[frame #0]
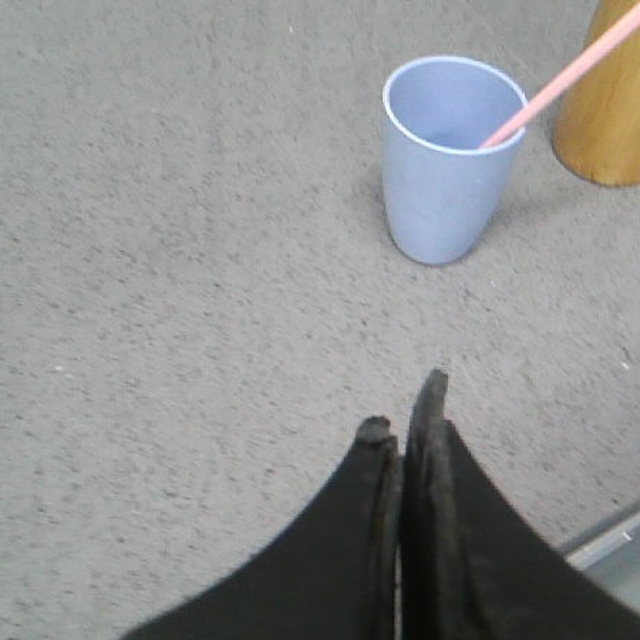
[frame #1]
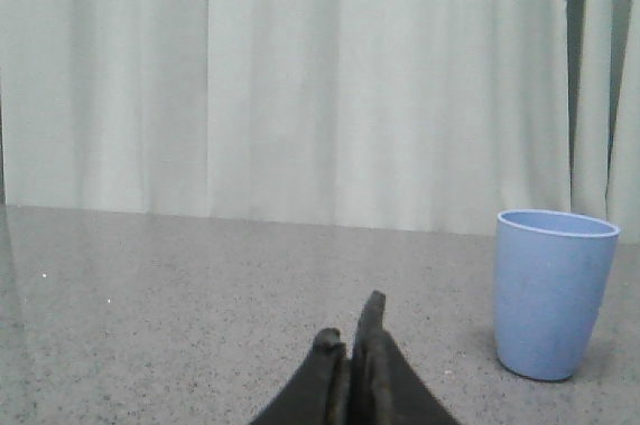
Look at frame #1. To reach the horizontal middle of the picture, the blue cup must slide left.
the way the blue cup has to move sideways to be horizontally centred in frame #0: left.
